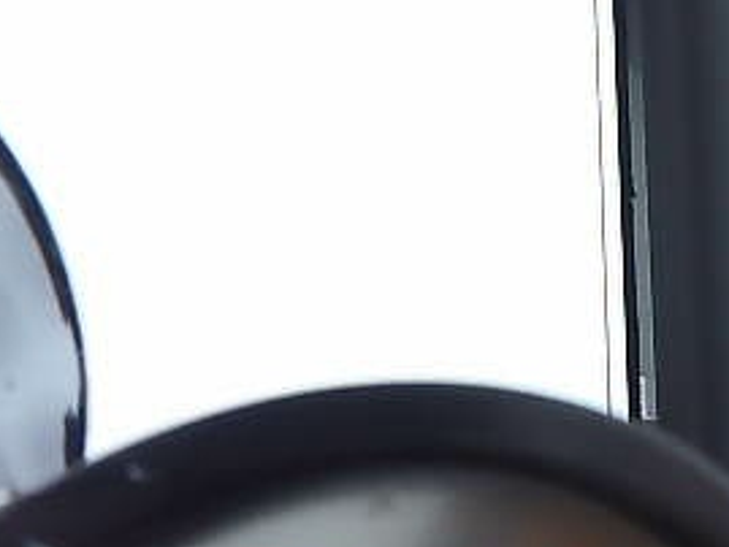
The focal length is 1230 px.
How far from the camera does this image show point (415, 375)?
1.134ft

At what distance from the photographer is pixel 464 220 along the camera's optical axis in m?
0.38

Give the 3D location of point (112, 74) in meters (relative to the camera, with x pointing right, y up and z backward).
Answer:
(-0.051, 0.041, -0.266)

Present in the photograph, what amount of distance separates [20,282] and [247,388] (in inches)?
6.45

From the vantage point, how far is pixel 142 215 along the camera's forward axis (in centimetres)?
26.8

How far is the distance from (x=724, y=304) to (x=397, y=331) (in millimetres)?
246

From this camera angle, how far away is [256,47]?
0.30m

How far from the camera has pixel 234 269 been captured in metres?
0.29

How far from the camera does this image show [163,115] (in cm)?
27.7

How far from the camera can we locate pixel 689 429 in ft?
1.68

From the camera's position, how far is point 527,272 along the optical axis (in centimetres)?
40.9

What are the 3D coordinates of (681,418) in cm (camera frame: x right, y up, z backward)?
(13.2, -6.1, -50.5)

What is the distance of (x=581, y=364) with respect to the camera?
435mm

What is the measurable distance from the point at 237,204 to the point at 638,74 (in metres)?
0.27

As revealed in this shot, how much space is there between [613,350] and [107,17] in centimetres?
25.4

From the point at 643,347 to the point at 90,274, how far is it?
0.28 m

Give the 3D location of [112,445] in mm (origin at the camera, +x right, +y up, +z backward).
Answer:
(-49, -34, -254)

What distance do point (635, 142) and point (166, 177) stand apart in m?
0.27
